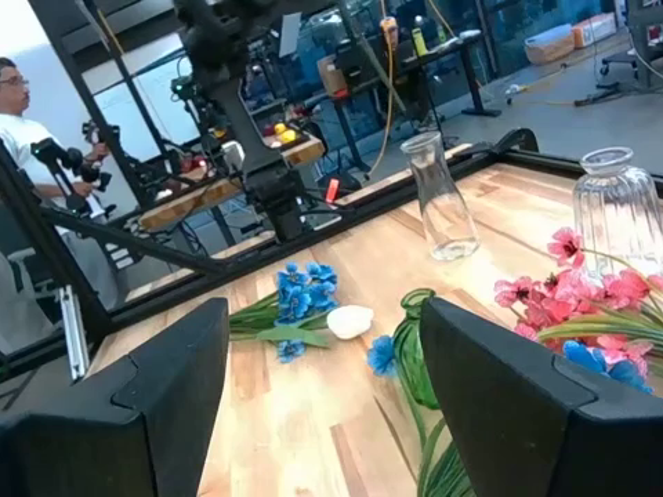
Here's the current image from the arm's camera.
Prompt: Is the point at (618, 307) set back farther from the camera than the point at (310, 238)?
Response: No

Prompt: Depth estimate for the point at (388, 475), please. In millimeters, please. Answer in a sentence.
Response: The camera is 278 millimetres from the point at (388, 475).

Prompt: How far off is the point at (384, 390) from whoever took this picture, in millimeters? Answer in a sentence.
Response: It's about 340 millimetres away.

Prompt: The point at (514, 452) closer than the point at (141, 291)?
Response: Yes

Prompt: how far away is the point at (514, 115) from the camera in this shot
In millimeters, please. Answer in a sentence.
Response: It's 3296 millimetres away.

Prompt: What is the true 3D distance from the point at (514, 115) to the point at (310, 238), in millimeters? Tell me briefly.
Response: Looks like 3113 millimetres.

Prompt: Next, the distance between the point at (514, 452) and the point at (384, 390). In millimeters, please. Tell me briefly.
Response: Looks like 276 millimetres.

